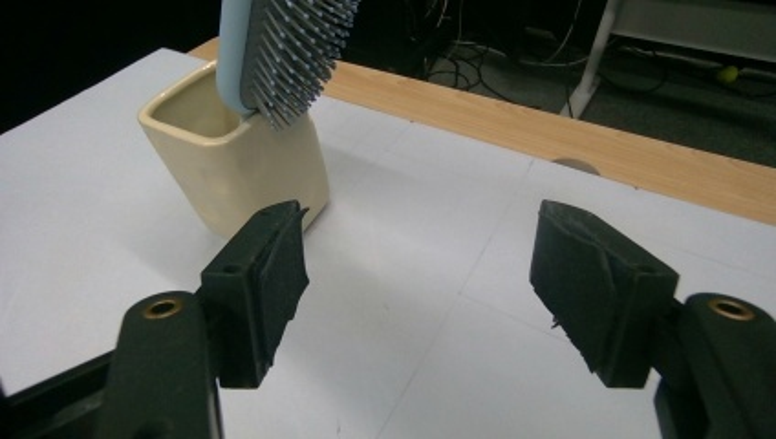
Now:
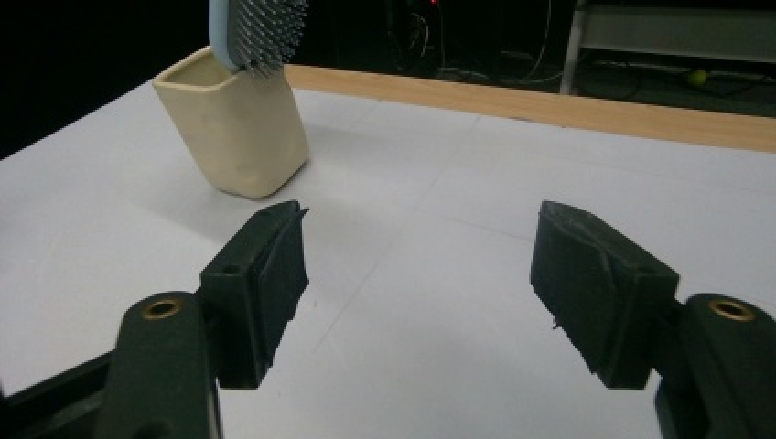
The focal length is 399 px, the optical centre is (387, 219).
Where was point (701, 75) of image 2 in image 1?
[732, 73]
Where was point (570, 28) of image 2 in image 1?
[602, 12]
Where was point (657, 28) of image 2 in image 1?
[698, 20]
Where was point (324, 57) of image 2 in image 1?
hidden
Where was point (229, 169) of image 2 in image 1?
[234, 225]
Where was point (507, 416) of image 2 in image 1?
out of view
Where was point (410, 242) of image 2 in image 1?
[455, 344]
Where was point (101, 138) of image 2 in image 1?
[80, 137]
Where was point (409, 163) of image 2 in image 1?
[450, 221]
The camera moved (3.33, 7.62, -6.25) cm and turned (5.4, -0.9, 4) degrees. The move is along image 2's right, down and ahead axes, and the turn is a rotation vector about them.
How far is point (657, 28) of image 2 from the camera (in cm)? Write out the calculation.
Same point in image 1: (698, 20)
Lens distortion: small
Corrected for the turn = (698, 20) rotated by (-5.4, 0.9, -4) degrees = (681, 43)
Parallax in x = 681 - 657 = 24 px
Pixels from centre = 681 - 387 = 294 px
Depth = (focal length * move right - pixels from centre * move ahead) / parallax = (399 * 3.33 - 294 * (-6.25)) / 24 = (1328.67 - (-1837.5)) / 24 = 3166.17 / 24 = 131.9 cm
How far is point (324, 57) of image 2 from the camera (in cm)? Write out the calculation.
Same point in image 1: hidden, so can't triangulate
Estimated depth ~ 172.9 cm
